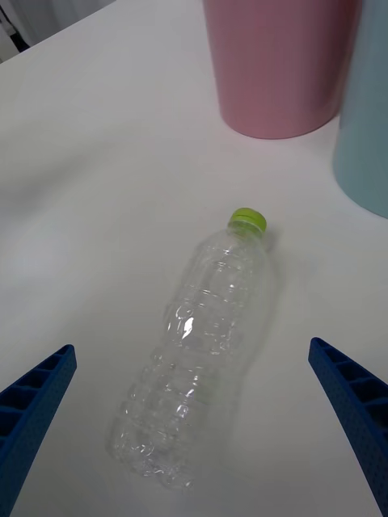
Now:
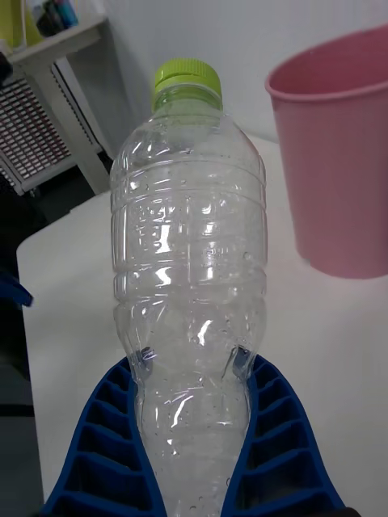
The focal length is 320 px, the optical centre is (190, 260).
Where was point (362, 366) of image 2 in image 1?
[270, 215]
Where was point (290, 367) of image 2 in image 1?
[202, 221]
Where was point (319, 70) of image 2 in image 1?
out of view
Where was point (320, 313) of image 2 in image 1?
[236, 172]
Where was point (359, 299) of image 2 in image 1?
[275, 157]
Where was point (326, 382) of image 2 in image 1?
hidden
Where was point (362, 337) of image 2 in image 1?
[273, 190]
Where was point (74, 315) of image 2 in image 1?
out of view
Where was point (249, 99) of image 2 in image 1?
out of view
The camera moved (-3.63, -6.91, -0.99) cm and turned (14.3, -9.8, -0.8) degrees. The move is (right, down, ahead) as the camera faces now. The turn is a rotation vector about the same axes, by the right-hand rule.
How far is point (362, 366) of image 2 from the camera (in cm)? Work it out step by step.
Match in image 1: (270, 215)
Lens distortion: small
With the camera's turn undone = (270, 215) rotated by (-14.3, 9.8, 0.8) degrees = (331, 297)
Parallax in y = 297 - 366 = -69 px
Pixels from centre = 297 - 260 = 37 px
Depth = (focal length * move down - pixels from centre * move ahead) / parallax = (320 * (-6.91) - 37 * (-0.99)) / (-69) = (-2211.2 - (-36.63)) / (-69) = -2174.57 / (-69) = 31.5 cm
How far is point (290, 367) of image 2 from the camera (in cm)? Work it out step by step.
Match in image 1: (202, 221)
Lens distortion: small
With the camera's turn undone = (202, 221) rotated by (-14.3, 9.8, 0.8) degrees = (258, 302)
Parallax in y = 302 - 367 = -65 px
Pixels from centre = 302 - 260 = 42 px
Depth = (focal length * move down - pixels from centre * move ahead) / parallax = (320 * (-6.91) - 42 * (-0.99)) / (-65) = (-2211.2 - (-41.58)) / (-65) = -2169.62 / (-65) = 33.4 cm
